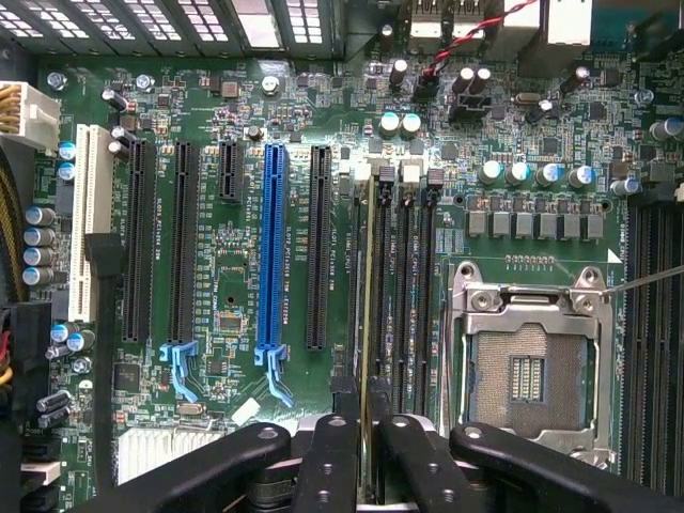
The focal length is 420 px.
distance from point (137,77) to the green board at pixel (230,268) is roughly 10 cm
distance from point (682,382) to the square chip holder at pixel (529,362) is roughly 7 cm
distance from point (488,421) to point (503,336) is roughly 4 cm
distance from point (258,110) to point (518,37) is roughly 12 cm
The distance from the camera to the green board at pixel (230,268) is 19 cm.
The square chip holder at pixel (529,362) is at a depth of 19 cm.
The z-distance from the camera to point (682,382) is 18 cm.
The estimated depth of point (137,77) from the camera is 20 cm.
